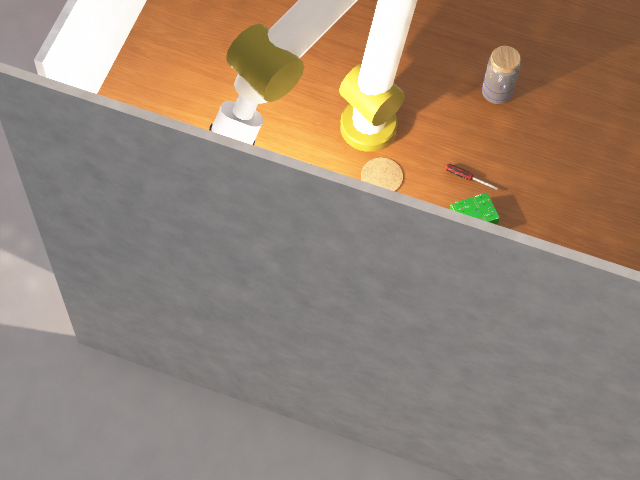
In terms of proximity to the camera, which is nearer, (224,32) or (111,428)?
(224,32)

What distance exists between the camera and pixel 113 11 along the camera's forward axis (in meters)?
3.09

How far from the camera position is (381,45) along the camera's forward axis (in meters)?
2.82

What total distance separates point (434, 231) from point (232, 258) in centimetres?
58.6

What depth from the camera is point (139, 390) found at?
3687 millimetres

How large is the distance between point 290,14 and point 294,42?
0.182 feet

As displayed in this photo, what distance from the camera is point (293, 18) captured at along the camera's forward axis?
2.49 m

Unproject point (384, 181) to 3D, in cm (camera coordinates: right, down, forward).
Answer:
(14.9, -13.5, 306.8)

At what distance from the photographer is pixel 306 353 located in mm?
3210

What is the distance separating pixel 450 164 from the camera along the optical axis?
10.099 ft

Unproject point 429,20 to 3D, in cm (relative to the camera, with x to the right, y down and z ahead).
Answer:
(27.2, -54.4, 328.7)

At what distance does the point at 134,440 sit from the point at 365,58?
1338mm

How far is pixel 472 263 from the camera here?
8.279ft

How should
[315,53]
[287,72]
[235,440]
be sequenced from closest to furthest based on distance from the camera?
[287,72] < [315,53] < [235,440]

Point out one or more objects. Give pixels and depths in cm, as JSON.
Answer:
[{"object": "screwdriver", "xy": [465, 175], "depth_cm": 306.7}]

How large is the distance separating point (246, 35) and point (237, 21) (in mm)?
799

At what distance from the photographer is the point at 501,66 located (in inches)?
120.21

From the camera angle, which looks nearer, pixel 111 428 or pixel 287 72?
pixel 287 72
